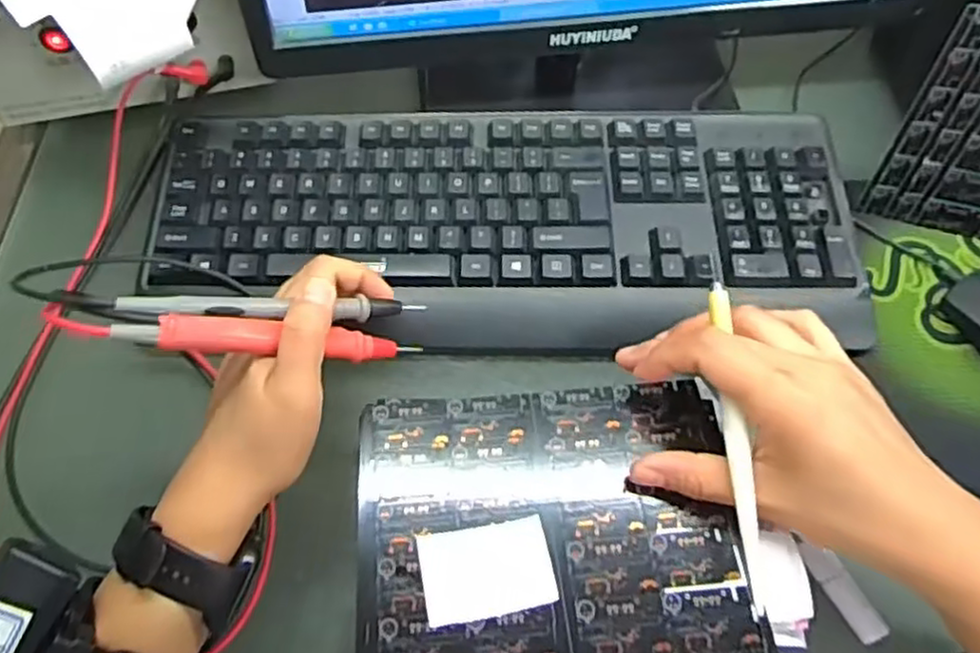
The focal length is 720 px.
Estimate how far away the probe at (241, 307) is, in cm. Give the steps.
Endpoints: (113, 309), (405, 309)
True size ≈ 13.5 cm
Apparent size = 405 - 113 = 292 px
Depth = focal length × true size / apparent size = 720 × 13.5 / 292 = 33.3 cm
